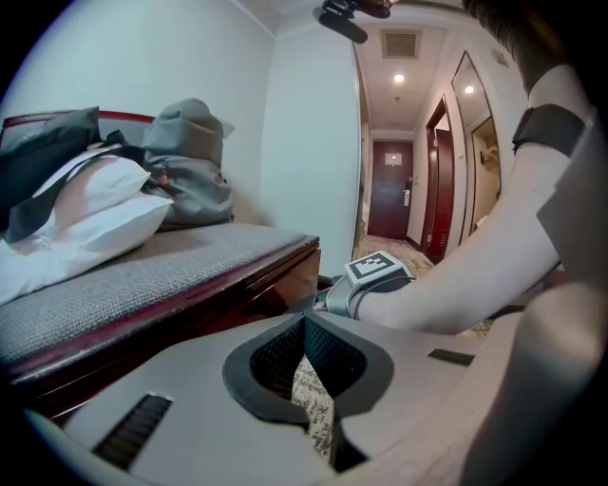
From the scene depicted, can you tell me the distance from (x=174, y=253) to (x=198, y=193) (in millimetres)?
232

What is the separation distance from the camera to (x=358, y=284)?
0.158 meters

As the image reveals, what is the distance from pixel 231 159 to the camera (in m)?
0.723

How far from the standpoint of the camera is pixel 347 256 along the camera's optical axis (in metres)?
0.809

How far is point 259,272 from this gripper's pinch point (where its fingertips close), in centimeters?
9.0

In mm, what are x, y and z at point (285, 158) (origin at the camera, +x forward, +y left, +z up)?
(853, 91, 530)

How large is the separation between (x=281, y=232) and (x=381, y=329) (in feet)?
0.955

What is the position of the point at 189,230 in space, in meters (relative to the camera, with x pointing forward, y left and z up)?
(0.293, 0.261, 0.023)

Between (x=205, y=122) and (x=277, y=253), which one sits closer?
(x=277, y=253)

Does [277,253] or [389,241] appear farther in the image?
[389,241]

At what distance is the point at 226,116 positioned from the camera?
60.3 cm

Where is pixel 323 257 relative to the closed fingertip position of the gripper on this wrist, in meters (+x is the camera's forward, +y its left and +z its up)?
(0.767, -0.140, -0.057)

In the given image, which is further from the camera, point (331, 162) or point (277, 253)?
point (331, 162)

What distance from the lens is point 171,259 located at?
14.1cm

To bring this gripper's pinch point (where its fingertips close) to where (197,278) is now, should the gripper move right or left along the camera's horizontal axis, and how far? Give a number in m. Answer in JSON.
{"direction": "left", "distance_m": 0.113}

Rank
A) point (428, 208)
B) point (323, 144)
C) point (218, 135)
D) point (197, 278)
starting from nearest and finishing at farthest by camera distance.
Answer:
point (197, 278)
point (218, 135)
point (323, 144)
point (428, 208)

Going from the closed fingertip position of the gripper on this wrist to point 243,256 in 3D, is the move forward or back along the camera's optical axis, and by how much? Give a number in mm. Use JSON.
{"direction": "forward", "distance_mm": 78}

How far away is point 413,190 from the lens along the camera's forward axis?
7.404ft

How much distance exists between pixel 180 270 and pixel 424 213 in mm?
2720

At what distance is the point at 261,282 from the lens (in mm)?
180

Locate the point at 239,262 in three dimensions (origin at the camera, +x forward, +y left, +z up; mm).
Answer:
(176, 77, -29)

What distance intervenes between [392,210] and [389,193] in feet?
1.161

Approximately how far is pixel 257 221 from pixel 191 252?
88.1 centimetres

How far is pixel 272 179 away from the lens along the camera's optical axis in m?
0.930

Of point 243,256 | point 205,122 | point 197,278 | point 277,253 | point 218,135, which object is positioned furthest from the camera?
point 218,135

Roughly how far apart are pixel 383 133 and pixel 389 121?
384 millimetres

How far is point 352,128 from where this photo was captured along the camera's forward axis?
2.117ft
